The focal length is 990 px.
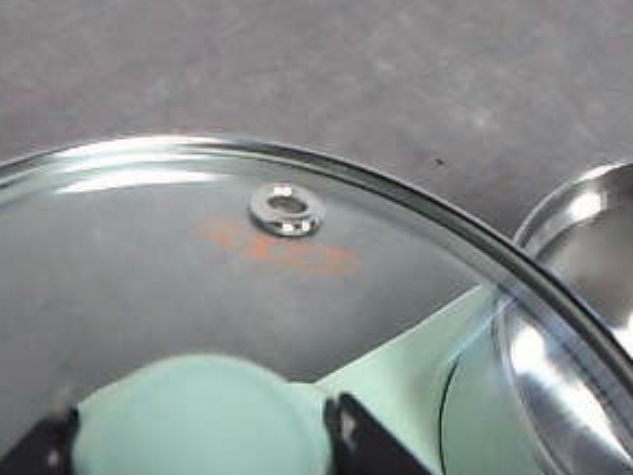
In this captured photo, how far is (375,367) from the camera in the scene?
0.168 meters

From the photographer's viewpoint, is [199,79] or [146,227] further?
[199,79]

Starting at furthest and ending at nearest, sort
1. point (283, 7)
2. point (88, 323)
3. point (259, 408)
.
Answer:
1. point (283, 7)
2. point (88, 323)
3. point (259, 408)

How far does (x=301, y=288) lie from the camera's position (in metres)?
0.171

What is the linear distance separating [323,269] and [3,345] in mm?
56

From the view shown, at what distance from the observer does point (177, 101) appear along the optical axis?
1.763 feet

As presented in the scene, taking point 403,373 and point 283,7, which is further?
point 283,7

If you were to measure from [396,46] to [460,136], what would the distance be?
71mm

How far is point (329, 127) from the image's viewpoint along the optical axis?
1.762 feet

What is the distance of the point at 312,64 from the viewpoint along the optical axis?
562 millimetres

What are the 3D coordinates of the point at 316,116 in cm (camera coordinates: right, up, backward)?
(0.0, 6.6, -54.0)

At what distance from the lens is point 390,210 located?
0.181 meters

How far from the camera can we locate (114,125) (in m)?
0.523

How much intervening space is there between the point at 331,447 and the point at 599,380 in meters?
0.073

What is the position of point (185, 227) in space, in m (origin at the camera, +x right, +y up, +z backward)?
(-0.023, 0.002, -0.174)

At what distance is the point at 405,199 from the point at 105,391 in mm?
86

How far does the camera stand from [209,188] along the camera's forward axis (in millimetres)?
178
